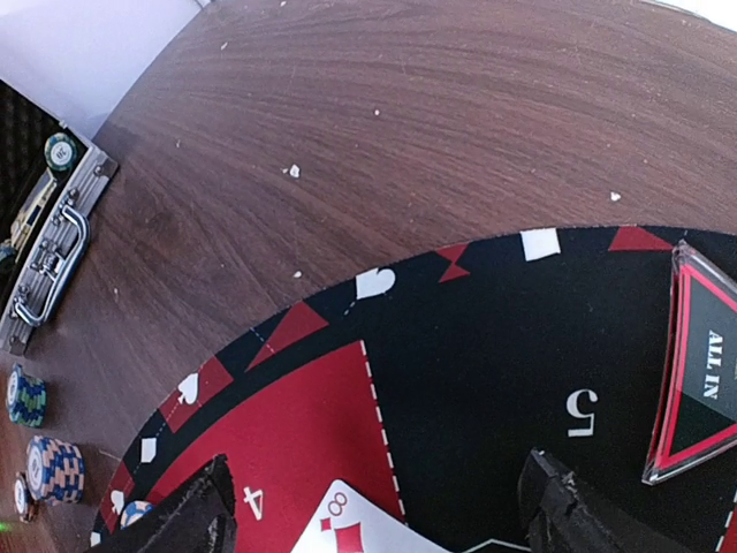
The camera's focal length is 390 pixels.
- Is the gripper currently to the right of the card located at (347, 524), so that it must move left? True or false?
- True
